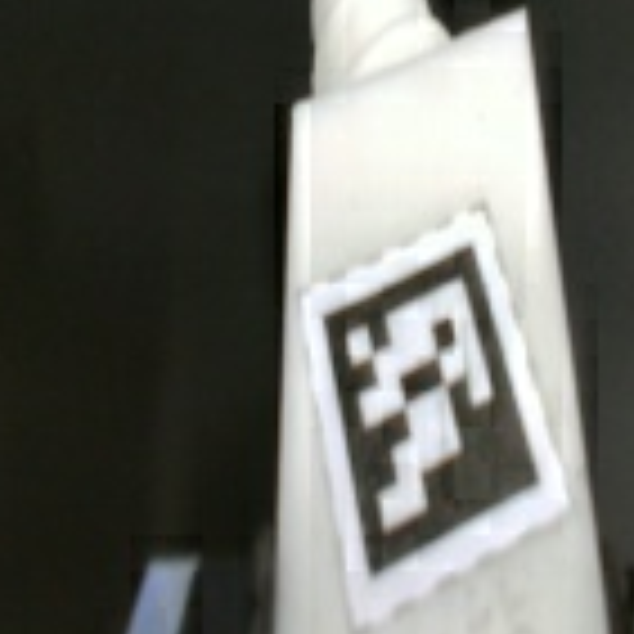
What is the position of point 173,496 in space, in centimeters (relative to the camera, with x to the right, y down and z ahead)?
(-2.3, 1.7, 12.1)

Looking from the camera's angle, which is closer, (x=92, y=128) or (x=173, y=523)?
(x=173, y=523)

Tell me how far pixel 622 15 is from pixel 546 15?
1.6 centimetres

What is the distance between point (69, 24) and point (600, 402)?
12.1 cm

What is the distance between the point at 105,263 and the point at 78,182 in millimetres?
14

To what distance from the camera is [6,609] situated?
119 mm

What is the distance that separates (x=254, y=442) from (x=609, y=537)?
0.058 m

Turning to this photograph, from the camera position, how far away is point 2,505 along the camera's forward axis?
12.5 cm

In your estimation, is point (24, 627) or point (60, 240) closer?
point (24, 627)

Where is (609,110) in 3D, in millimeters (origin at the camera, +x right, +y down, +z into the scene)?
(58, -23, 136)

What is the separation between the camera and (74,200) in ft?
0.478

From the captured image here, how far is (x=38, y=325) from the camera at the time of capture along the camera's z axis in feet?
0.449

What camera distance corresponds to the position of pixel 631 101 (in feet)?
0.444

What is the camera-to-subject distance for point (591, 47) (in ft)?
0.464

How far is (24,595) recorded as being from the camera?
0.119 metres

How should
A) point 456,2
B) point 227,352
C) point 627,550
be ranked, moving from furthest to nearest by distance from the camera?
point 456,2, point 227,352, point 627,550

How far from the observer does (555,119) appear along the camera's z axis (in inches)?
5.37
